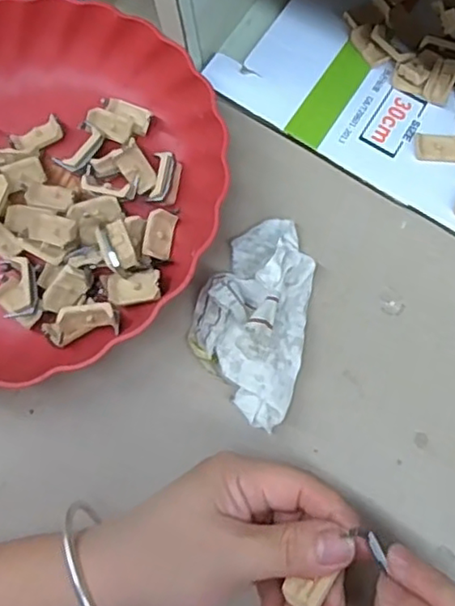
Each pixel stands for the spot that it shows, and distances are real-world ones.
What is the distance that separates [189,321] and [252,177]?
10.2 centimetres

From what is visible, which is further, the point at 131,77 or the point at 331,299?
the point at 131,77

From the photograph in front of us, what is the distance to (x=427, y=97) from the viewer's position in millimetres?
396

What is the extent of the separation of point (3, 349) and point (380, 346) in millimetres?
226

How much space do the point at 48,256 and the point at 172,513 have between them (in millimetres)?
180

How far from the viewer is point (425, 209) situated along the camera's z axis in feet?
1.256

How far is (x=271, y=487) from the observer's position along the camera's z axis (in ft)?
1.005

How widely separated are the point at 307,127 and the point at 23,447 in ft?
0.856

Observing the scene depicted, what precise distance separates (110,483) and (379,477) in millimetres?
153

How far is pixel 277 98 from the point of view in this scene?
15.92 inches

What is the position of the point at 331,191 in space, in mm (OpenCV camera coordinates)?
(69, -74, 398)

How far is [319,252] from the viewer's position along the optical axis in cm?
39.7

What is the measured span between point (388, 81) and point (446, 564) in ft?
0.980

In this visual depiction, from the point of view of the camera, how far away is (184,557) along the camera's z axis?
288mm

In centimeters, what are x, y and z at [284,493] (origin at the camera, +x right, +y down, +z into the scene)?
(2.8, 8.8, 30.6)

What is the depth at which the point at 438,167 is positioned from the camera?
1.272ft

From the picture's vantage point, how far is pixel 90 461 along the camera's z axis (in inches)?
15.08

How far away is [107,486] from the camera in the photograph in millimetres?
379

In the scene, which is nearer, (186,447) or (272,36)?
(186,447)

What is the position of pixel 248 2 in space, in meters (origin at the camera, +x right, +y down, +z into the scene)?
(0.015, -0.220, 0.426)

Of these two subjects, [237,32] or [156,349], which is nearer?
[156,349]
